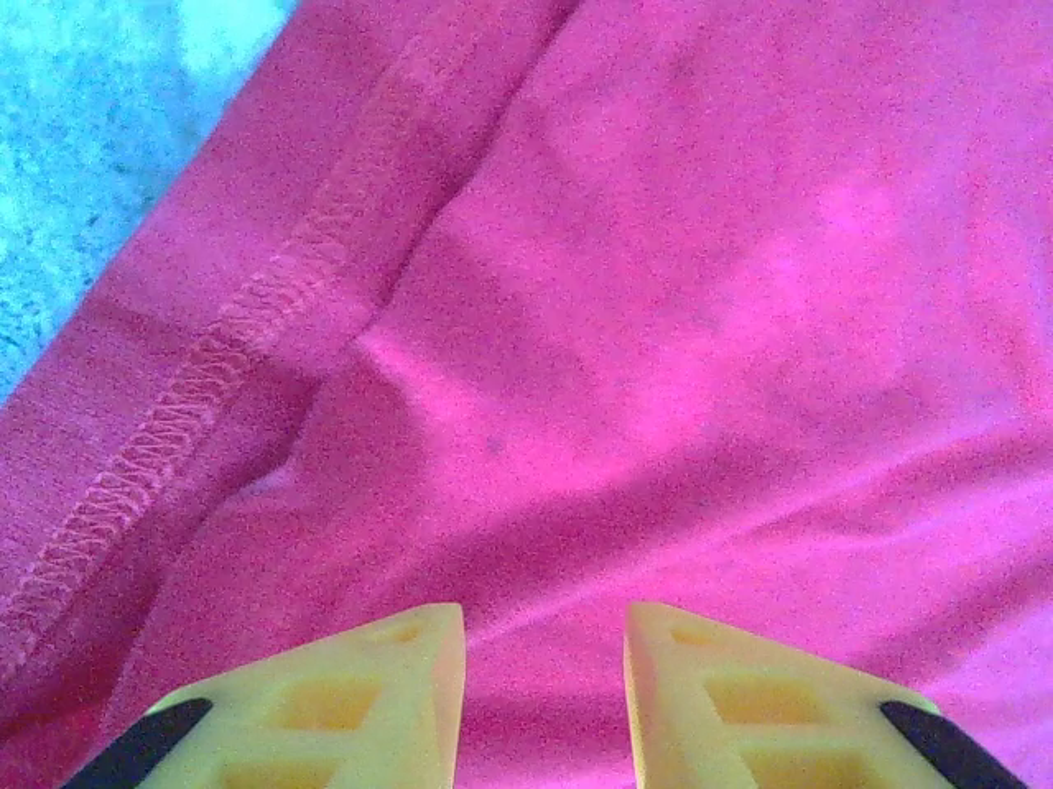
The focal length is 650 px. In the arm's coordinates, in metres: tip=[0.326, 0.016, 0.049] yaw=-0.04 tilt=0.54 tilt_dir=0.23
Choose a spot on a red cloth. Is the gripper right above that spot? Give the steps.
Red cloth: pixel (543, 313)
Going straight down, the gripper lands at: (449, 532)
Offset right in the image ≈ 0.020 m
Offset up in the image ≈ 0.040 m
Image right, in the arm's axes = (cos(yaw), sin(yaw)) = (cos(-0.04), sin(-0.04)) = (0.999, -0.040)
Image up, in the arm's axes = (-sin(yaw), cos(yaw)) = (0.040, 0.999)
Move = offset right * image right + offset up * image up = 0.020 * (0.999, -0.040) + 0.040 * (0.040, 0.999) = (0.022, 0.039) m
New position = tip + move = (0.326, 0.016) + (0.022, 0.039) = (0.348, 0.055) m
Length of the move = sqrt(0.022^2 + 0.039^2) = 0.045 m
Lined up (within 0.02 m)? 0.045 >= 0.02, so no
